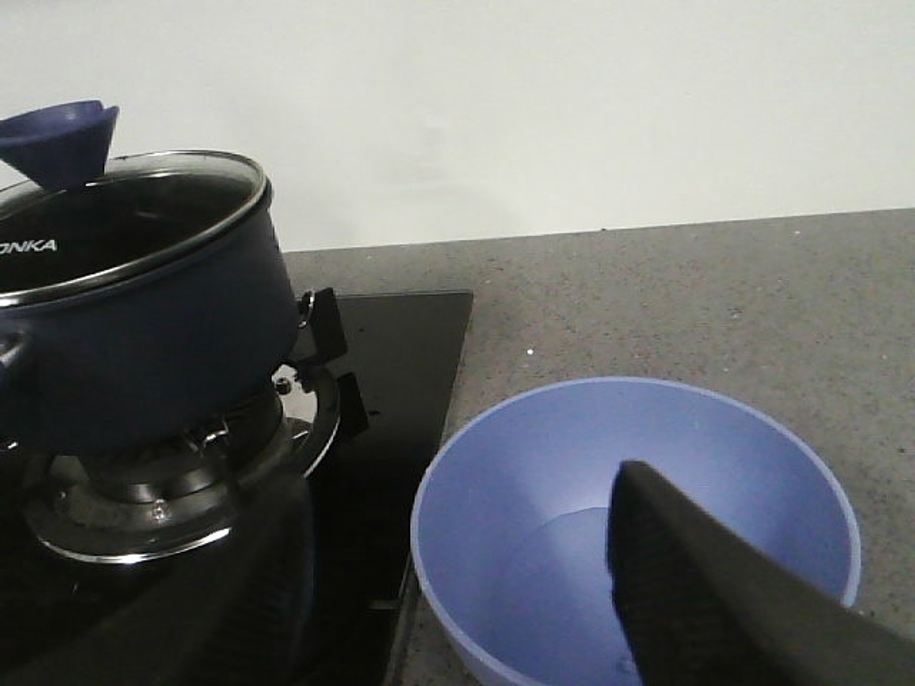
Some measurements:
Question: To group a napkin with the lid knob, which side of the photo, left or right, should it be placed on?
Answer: Left.

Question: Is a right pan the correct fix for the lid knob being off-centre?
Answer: No.

